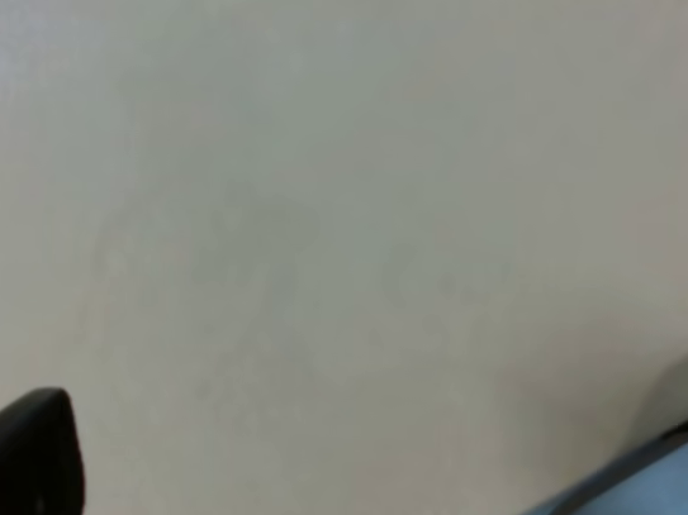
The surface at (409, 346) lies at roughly 0.374 m from the camera.
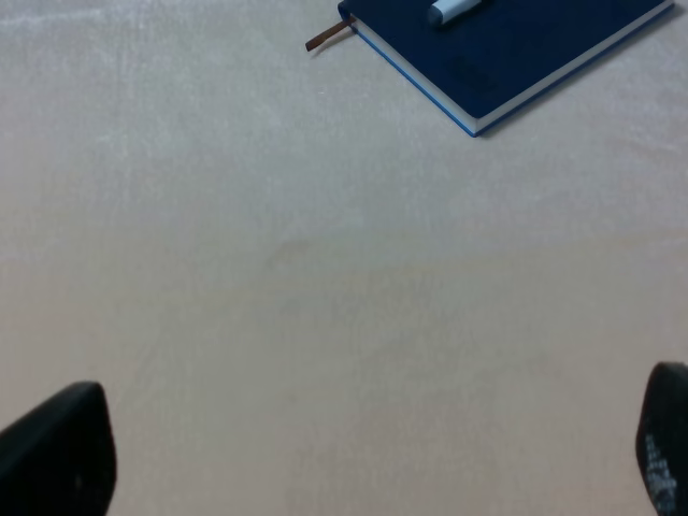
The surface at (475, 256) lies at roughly 0.389 m from the camera.
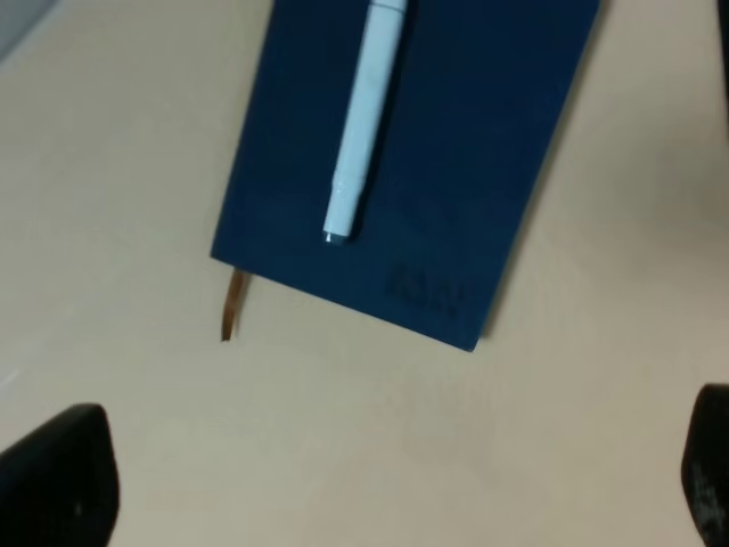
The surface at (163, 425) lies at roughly 0.415 m from the camera.
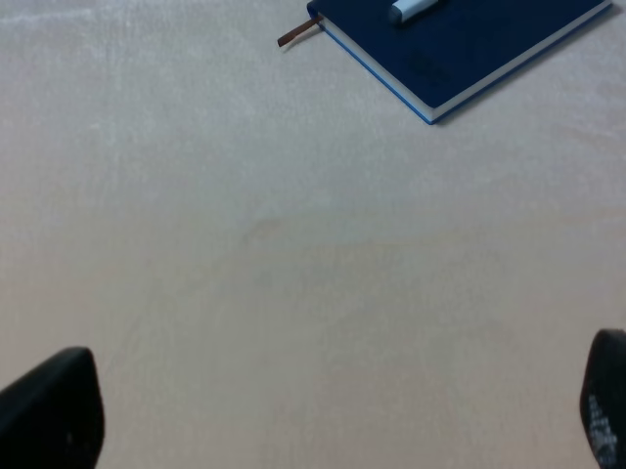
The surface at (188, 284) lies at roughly 0.371 m from the camera.
